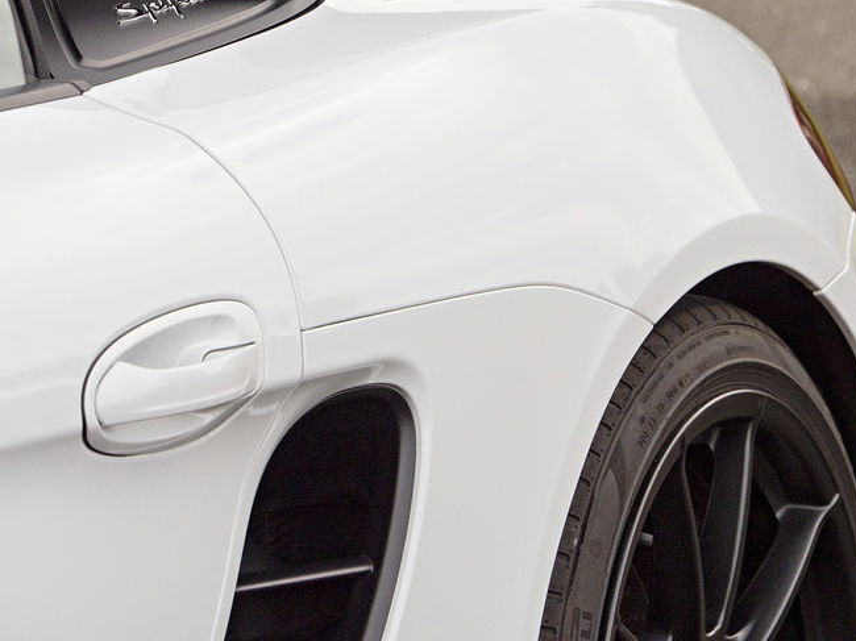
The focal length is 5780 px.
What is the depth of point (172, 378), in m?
3.917
